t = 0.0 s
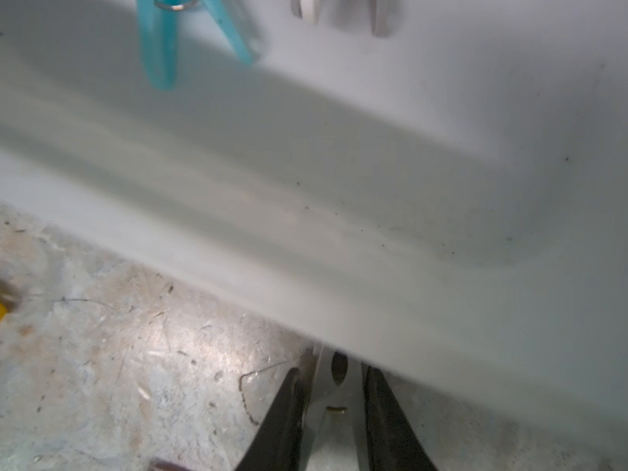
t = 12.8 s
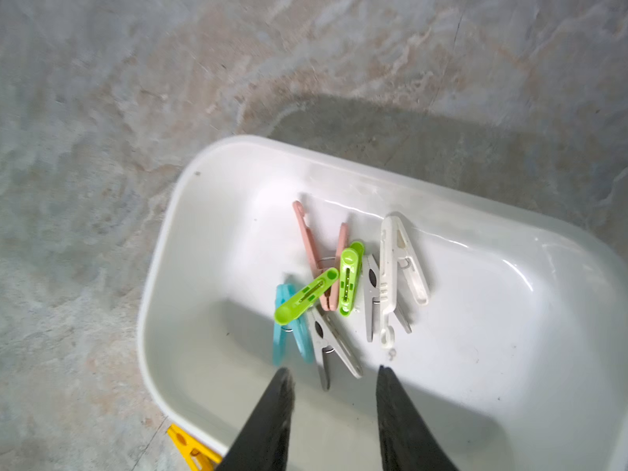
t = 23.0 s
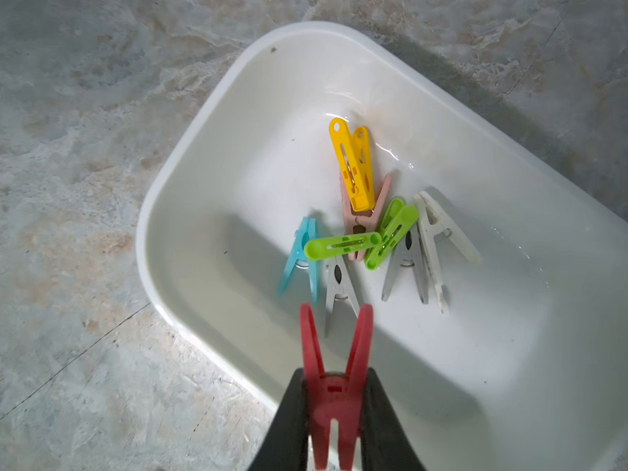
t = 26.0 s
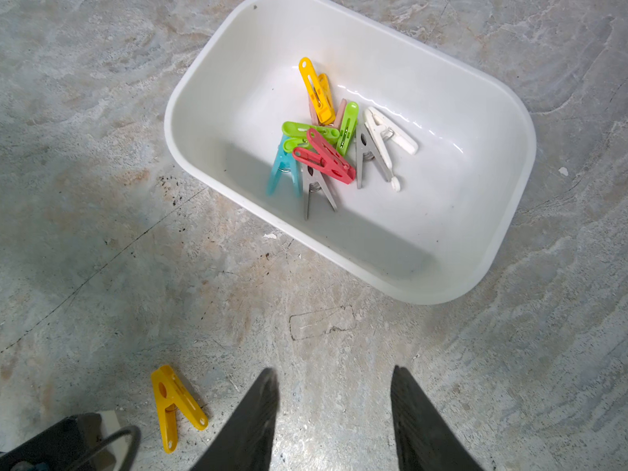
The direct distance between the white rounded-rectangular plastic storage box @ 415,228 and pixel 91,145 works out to 313 millimetres.
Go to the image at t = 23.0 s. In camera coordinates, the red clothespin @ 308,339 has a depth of 90 millimetres.
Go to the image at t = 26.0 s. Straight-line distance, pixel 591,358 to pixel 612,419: 42 millimetres.
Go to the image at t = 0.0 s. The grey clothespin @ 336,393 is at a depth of 94 millimetres.
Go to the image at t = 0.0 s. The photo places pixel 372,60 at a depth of 92 millimetres.
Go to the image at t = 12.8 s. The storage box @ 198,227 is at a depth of 188 millimetres.
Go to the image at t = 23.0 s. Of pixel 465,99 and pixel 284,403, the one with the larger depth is pixel 465,99.
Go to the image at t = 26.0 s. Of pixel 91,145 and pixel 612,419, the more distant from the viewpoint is pixel 91,145.
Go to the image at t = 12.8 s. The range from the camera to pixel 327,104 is 212 millimetres.
